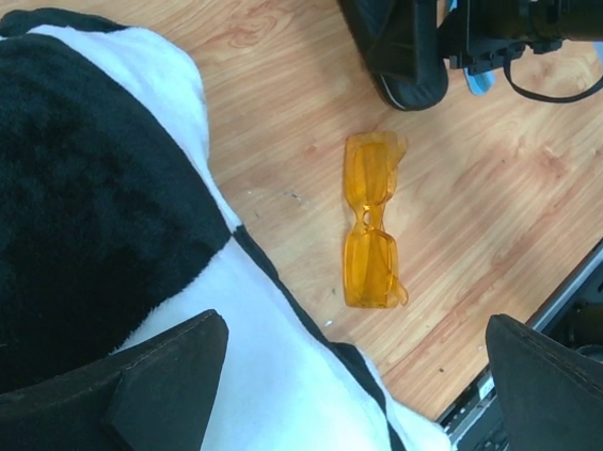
To be in line with the checkered cushion at [33, 213], the fingertips should slide 10.5 centimetres to the left.
To grasp the amber sunglasses at [370, 238], the jaws have to slide right.
The forward offset of the amber sunglasses at [370, 238] from the gripper's fingertips along the tool axis is 17.3 centimetres.
